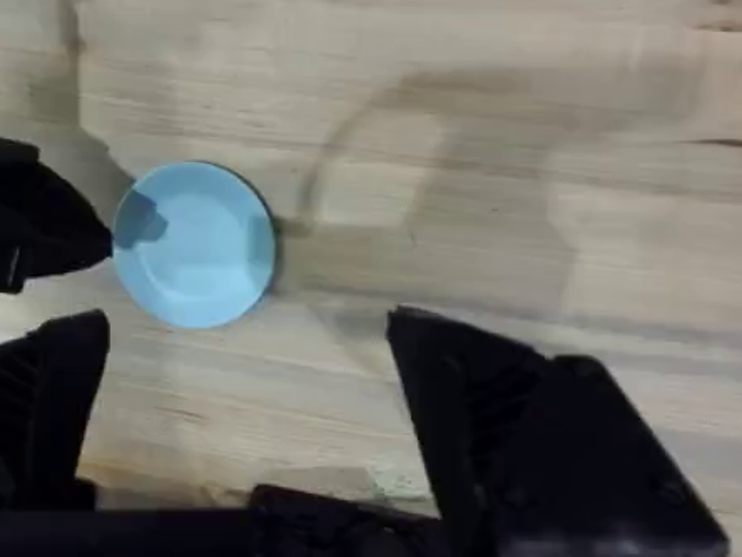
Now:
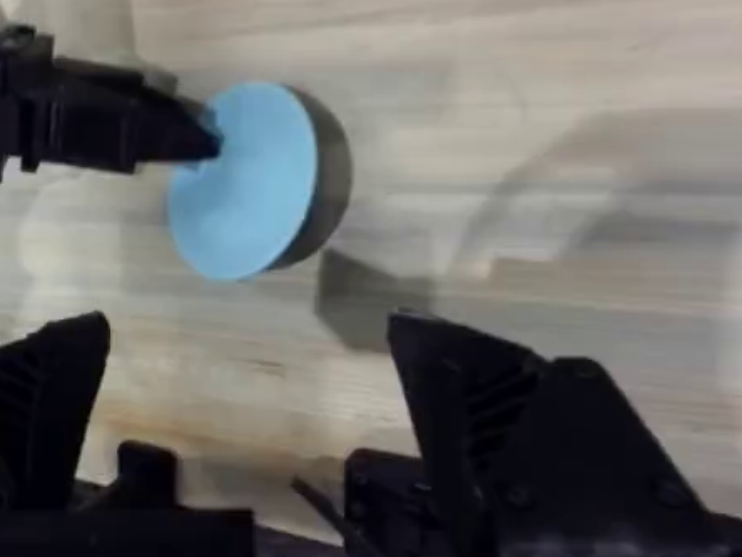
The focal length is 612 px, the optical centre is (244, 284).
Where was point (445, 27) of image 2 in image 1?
[355, 165]
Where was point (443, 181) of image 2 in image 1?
[343, 284]
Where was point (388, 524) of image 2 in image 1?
[279, 543]
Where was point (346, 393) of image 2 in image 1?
[252, 440]
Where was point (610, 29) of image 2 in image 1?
[474, 191]
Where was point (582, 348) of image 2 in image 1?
hidden
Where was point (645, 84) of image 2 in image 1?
[493, 235]
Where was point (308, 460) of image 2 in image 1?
[215, 493]
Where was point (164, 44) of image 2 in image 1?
[108, 129]
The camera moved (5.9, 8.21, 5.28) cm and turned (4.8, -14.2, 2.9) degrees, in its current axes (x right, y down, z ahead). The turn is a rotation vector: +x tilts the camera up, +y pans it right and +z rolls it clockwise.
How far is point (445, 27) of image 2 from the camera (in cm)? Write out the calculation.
Match in image 1: (355, 165)
Lens distortion: small
Corrected for the turn = (355, 165) rotated by (-4.8, 14.2, -2.9) degrees = (514, 201)
Parallax in y = 201 - 27 = 174 px
Pixels from centre = 201 - 284 = -83 px
Depth = (focal length · move down - pixels from centre · move ahead) / parallax = (612 · 8.21 - (-83) · 5.28) / 174 = (5024.52 - (-438.24)) / 174 = 5462.76 / 174 = 31.4 cm
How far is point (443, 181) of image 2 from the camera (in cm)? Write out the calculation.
Match in image 1: (343, 284)
Lens distortion: small
Corrected for the turn = (343, 284) rotated by (-4.8, 14.2, -2.9) degrees = (511, 328)
Parallax in y = 328 - 181 = 147 px
Pixels from centre = 328 - 284 = 44 px
Depth = (focal length · move down - pixels from centre · move ahead) / parallax = (612 · 8.21 - 44 · 5.28) / 147 = (5024.52 - 232.32) / 147 = 4792.2 / 147 = 32.6 cm
